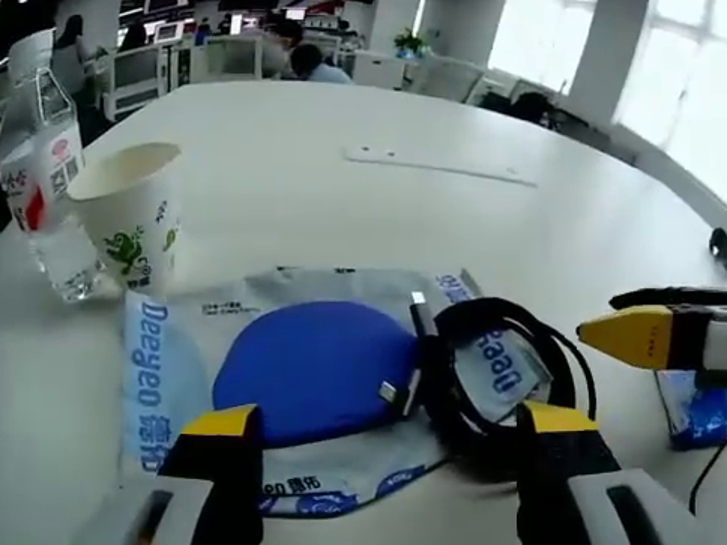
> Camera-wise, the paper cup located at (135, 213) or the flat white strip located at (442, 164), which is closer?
paper cup
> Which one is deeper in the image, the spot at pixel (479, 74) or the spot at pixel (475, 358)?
spot at pixel (479, 74)
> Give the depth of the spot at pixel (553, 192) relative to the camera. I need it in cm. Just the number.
41.6
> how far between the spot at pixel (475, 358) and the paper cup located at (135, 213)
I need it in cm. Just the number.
19.9
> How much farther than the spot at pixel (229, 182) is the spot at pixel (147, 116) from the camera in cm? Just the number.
18.1
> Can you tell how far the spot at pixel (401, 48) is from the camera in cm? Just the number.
279.6
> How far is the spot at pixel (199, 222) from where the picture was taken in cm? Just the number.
23.7
